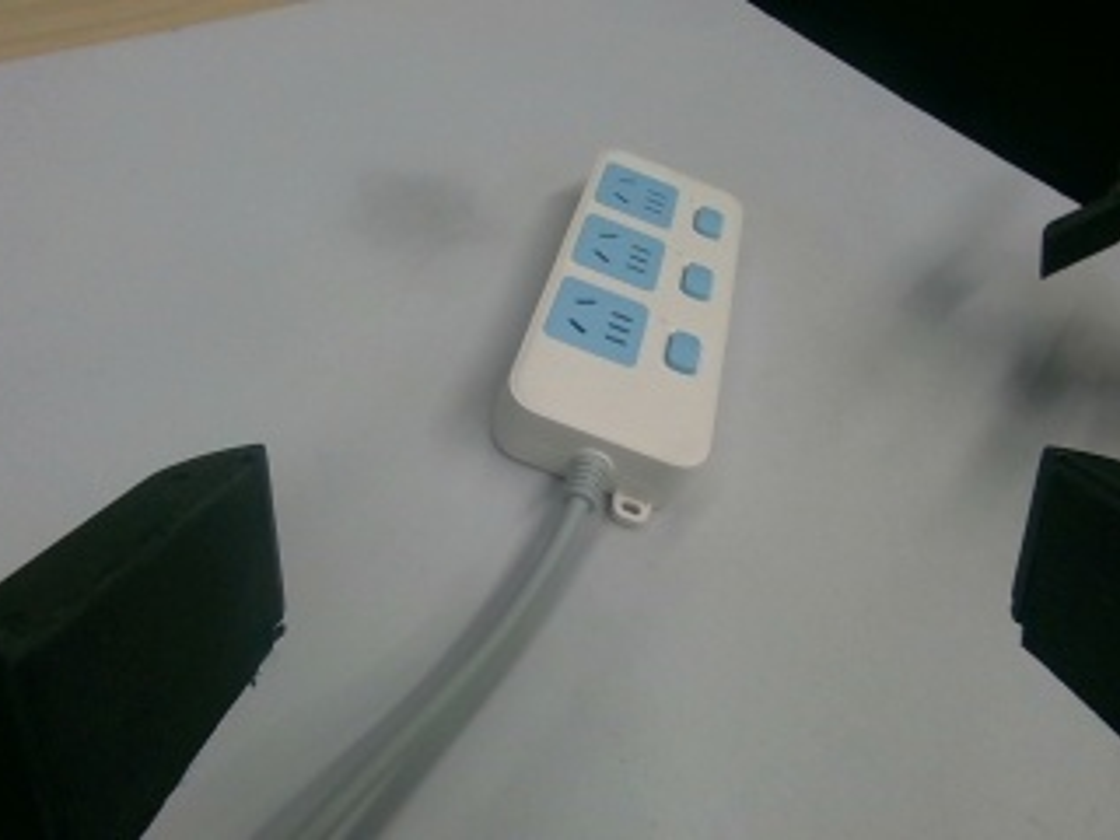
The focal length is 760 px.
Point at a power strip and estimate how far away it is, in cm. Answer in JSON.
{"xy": [610, 393], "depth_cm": 25.1}
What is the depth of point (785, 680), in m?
0.238
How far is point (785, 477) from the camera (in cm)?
28.9
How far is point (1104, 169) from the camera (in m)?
0.557
